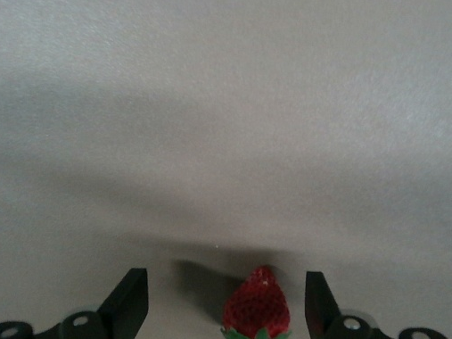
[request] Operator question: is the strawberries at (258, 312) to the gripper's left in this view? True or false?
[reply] false
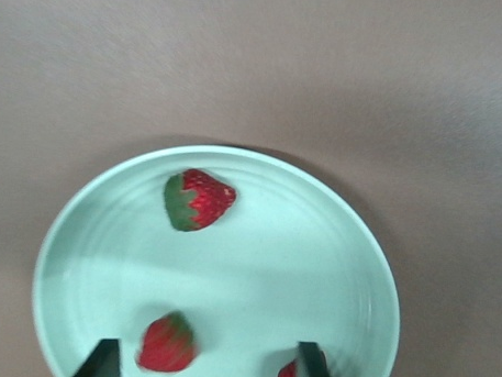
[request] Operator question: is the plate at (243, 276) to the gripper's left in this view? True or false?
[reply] false
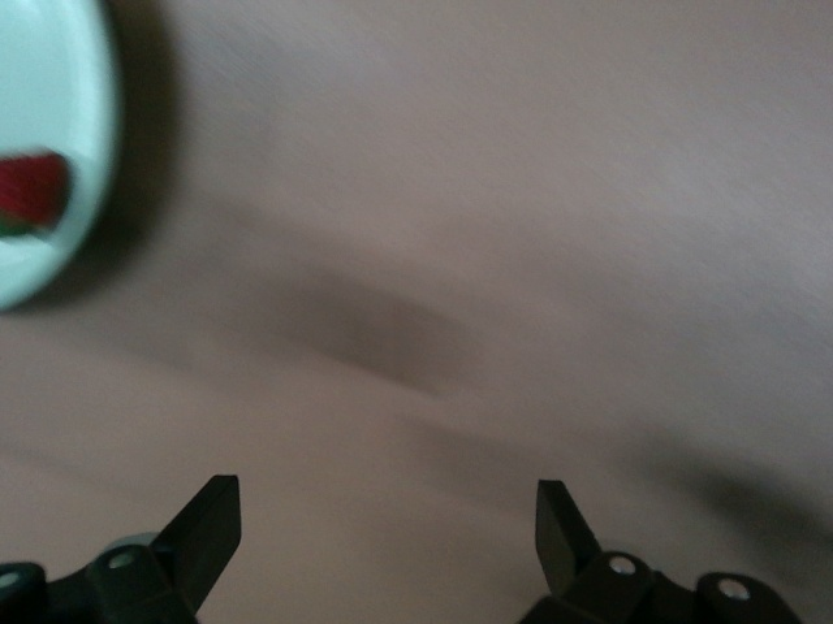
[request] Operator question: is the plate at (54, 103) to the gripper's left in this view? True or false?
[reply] true
